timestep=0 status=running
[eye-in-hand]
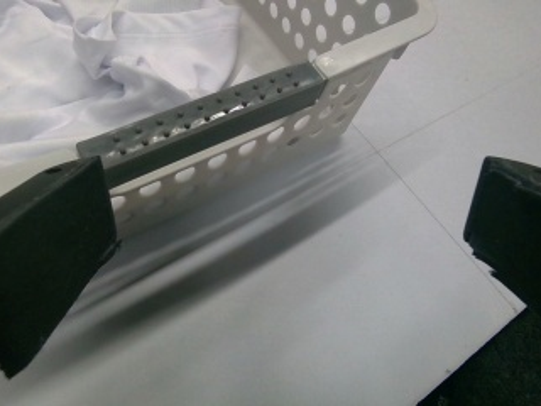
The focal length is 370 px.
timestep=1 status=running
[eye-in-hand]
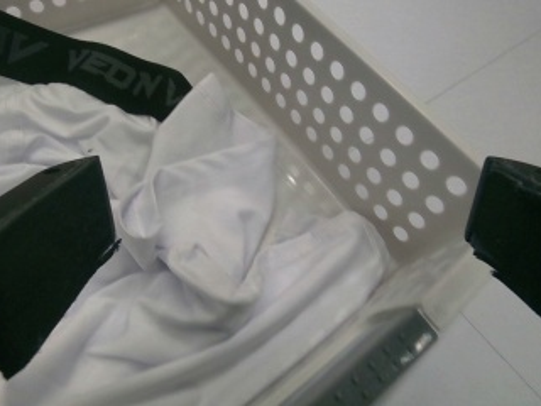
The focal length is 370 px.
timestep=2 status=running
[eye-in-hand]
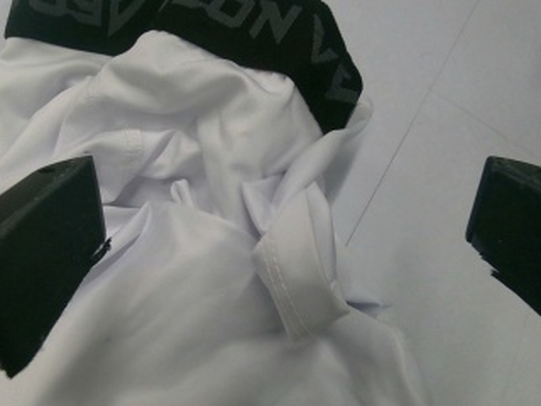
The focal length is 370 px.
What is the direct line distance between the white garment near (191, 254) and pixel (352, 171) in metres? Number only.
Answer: 0.101
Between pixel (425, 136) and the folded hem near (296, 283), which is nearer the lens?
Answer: folded hem near (296, 283)
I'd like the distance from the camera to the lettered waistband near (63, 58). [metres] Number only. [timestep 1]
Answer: 0.215
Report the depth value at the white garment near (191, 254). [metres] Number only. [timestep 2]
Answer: 0.114
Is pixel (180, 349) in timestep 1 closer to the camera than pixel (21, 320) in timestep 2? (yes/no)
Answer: no
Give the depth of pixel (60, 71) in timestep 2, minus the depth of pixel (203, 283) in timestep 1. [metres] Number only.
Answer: 0.027
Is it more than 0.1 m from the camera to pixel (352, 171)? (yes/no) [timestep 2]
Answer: yes
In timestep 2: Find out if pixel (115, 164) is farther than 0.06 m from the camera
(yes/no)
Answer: yes
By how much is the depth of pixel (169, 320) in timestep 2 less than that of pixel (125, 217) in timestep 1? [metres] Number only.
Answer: 0.047
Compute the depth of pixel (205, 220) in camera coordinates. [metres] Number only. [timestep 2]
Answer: 0.118
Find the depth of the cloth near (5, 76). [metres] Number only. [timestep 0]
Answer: 0.175
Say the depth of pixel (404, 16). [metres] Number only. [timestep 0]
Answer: 0.153
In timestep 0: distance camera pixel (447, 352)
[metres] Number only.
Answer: 0.167
